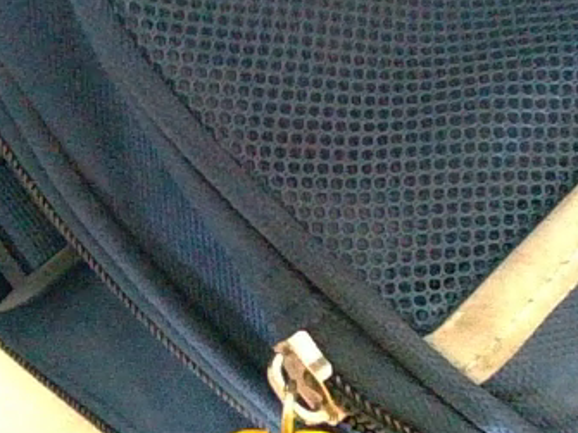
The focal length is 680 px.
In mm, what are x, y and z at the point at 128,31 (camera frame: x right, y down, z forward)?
(-29, -33, 120)

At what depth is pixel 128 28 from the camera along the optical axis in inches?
4.73

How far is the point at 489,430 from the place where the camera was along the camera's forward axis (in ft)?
0.347

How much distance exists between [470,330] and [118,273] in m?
0.064

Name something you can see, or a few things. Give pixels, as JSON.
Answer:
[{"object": "mesh panel", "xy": [408, 30]}]

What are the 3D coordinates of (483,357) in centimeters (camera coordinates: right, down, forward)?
(3.2, 2.3, 11.1)

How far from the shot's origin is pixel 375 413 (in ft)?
0.355

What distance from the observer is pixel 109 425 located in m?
0.175

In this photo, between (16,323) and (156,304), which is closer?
(156,304)

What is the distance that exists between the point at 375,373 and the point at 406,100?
5.2 centimetres

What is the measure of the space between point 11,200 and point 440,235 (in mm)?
101

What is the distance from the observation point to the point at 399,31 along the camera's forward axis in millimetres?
134

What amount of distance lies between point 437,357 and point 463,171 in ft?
0.115

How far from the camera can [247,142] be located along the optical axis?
11.9cm

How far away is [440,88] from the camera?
130mm

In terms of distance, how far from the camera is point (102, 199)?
0.128 m
